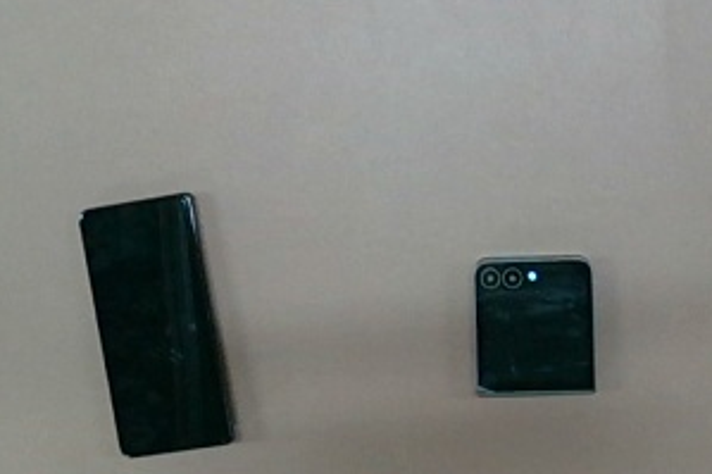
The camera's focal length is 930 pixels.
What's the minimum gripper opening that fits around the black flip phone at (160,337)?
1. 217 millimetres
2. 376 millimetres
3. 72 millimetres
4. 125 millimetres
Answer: 3. 72 millimetres
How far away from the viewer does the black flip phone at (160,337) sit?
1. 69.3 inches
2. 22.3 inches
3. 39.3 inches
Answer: 2. 22.3 inches
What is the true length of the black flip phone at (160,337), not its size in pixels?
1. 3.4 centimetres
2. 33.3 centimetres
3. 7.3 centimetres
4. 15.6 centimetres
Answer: 4. 15.6 centimetres
